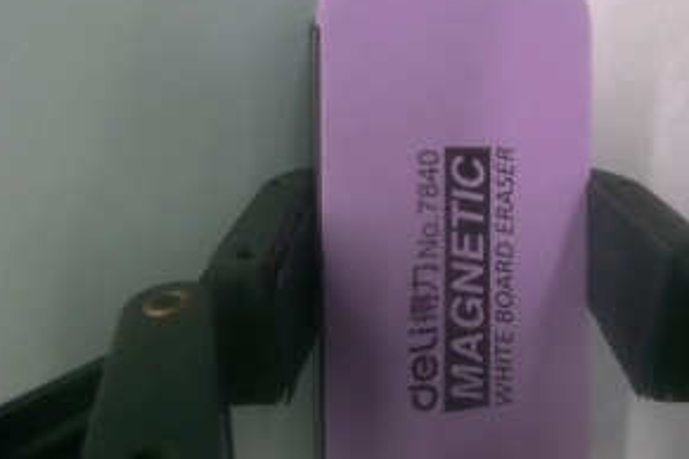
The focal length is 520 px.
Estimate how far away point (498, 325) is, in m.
0.08
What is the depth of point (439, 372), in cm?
7.7
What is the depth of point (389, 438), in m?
0.08
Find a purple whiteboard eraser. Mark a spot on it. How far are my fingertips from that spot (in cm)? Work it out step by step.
Where the fingertips would meet: pixel (441, 209), depth ≈ 11.4 cm
Purple whiteboard eraser: pixel (455, 41), depth ≈ 8.2 cm
Forward = object depth - fingertip depth = 8.2 - 11.4 = -3.2 cm
Right of the fingertips ≈ 0.0 cm
Down from the fingertips ≈ -2.9 cm
Straight-line distance = √(forward² + right² + down²) = √((-3.2)² + 0.0² + (-2.9)²) = 4.3 cm
